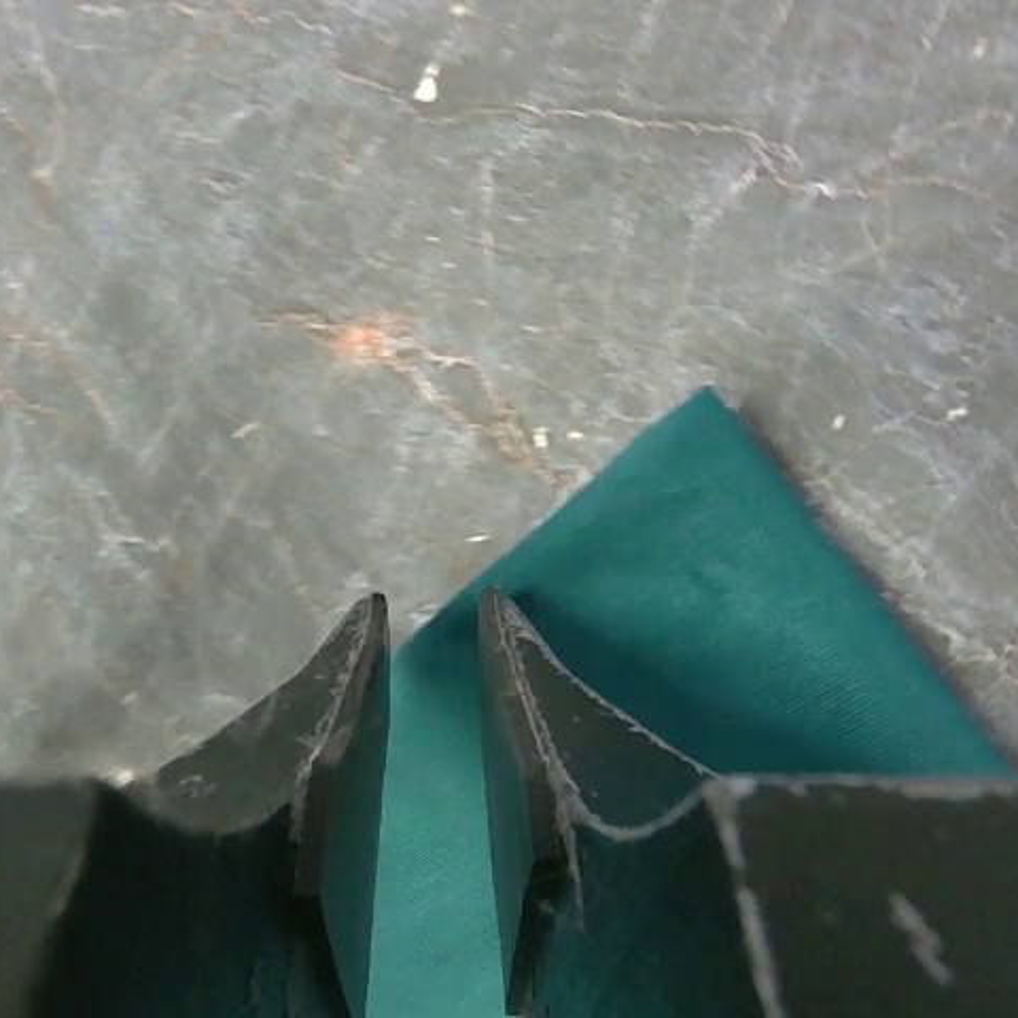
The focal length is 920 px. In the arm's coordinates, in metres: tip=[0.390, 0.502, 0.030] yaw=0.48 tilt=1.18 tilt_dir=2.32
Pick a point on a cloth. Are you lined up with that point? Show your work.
Cloth: at (688, 588)
Going straight down, the gripper lands at: (496, 625)
Error right in the image ≈ 0.037 m
Error up in the image ≈ 0.004 m
Image right, in the arm's axes = (cos(yaw), sin(yaw)) = (cos(0.48), sin(0.48)) = (0.887, 0.462)
Image up, in the arm's axes = (-sin(yaw), cos(yaw)) = (-0.462, 0.887)
Move = error right * image right + error up * image up = 0.037 * (0.887, 0.462) + 0.004 * (-0.462, 0.887) = (0.031, 0.021) m
Goal = tip + move = (0.390, 0.502) + (0.031, 0.021) = (0.421, 0.523) m
Length of the move = sqrt(0.031^2 + 0.021^2) = 0.037 m
Lined up (within 0.02 m)? 0.037 >= 0.02, so no
